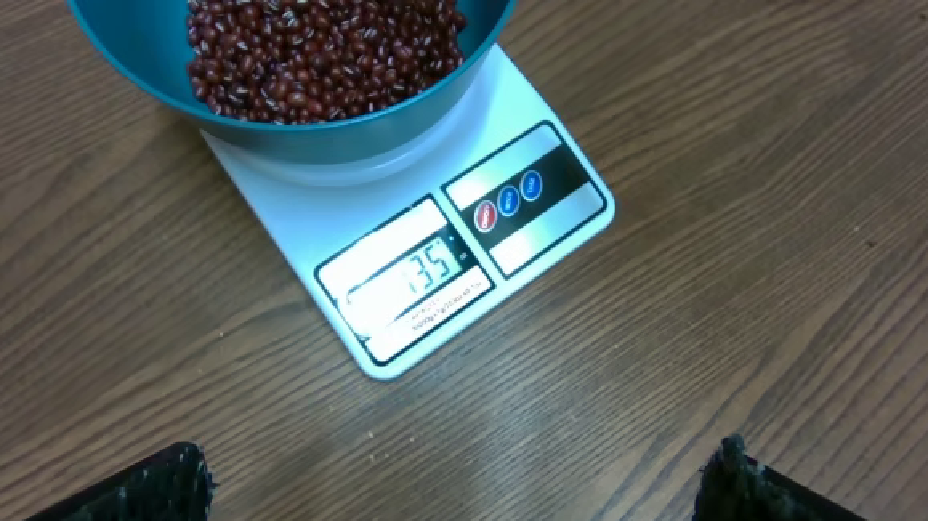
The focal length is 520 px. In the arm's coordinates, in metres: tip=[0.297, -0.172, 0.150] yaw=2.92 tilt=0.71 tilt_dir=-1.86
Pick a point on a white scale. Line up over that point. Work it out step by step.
White scale: at (417, 231)
Where the gripper would land: (439, 444)
Error right in the picture ≈ -0.013 m
Error up in the picture ≈ 0.099 m
Picture right, in the arm's axes = (cos(yaw), sin(yaw)) = (cos(2.92), sin(2.92)) = (-0.976, 0.220)
Picture up, in the arm's axes = (-sin(yaw), cos(yaw)) = (-0.220, -0.976)
Move = error right * picture right + error up * picture up = -0.013 * (-0.976, 0.220) + 0.099 * (-0.220, -0.976) = (-0.009, -0.099) m
Target = tip + move = (0.297, -0.172) + (-0.009, -0.099) = (0.288, -0.271) m
Distance to move = sqrt((-0.009)^2 + (-0.099)^2) = 0.099 m
Lined up before the move (within 0.02 m)? 0.099 >= 0.02, so no
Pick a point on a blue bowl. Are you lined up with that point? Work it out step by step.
Blue bowl: at (135, 29)
Where the gripper would land: (439, 444)
Error right in the picture ≈ -0.126 m
Error up in the picture ≈ 0.158 m
Picture right, in the arm's axes = (cos(yaw), sin(yaw)) = (cos(2.92), sin(2.92)) = (-0.976, 0.220)
Picture up, in the arm's axes = (-sin(yaw), cos(yaw)) = (-0.220, -0.976)
Move = error right * picture right + error up * picture up = -0.126 * (-0.976, 0.220) + 0.158 * (-0.220, -0.976) = (0.088, -0.182) m
Target = tip + move = (0.297, -0.172) + (0.088, -0.182) = (0.385, -0.354) m
Distance to move = sqrt(0.088^2 + (-0.182)^2) = 0.202 m
Lined up (within 0.02 m)? 0.202 >= 0.02, so no
